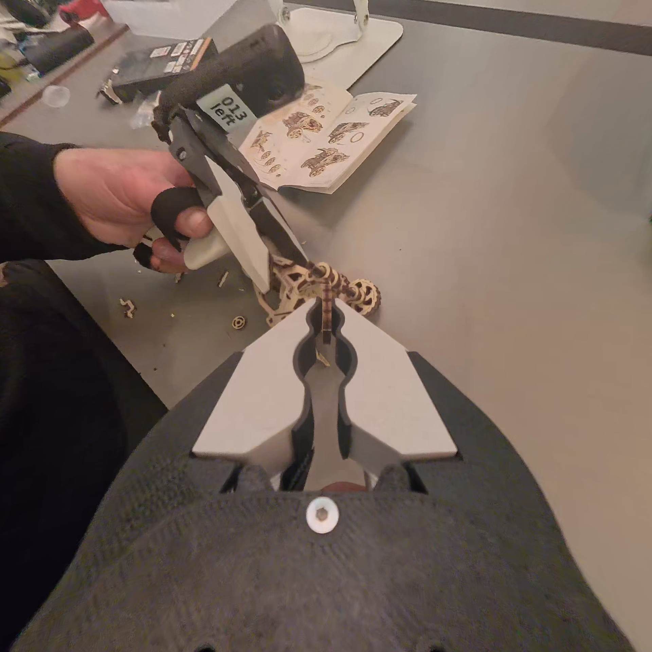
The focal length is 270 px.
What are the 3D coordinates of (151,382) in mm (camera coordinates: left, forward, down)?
(163, 255, 52)

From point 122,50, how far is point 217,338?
27.16 inches

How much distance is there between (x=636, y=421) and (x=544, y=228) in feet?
0.519

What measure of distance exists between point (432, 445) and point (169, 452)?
0.062 meters

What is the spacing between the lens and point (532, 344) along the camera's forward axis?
0.204 meters

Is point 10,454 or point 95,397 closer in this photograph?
point 10,454

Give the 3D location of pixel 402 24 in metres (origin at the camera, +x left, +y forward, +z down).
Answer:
(-0.108, 0.388, -0.427)

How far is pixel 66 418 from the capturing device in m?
0.224

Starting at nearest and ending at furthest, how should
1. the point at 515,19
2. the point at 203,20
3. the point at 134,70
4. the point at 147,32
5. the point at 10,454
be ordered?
1. the point at 10,454
2. the point at 515,19
3. the point at 134,70
4. the point at 203,20
5. the point at 147,32

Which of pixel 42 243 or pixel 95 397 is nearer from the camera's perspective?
pixel 42 243

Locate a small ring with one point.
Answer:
[239,322]

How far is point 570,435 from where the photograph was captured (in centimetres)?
17.9

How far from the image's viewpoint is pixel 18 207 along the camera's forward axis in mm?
199

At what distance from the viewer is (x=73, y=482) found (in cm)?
21.5

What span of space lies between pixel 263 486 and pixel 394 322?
19.2 cm

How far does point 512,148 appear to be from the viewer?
0.273 m

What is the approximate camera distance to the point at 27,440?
194 millimetres

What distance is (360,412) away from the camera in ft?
0.241

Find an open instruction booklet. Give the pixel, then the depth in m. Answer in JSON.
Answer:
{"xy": [328, 137], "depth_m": 0.311}
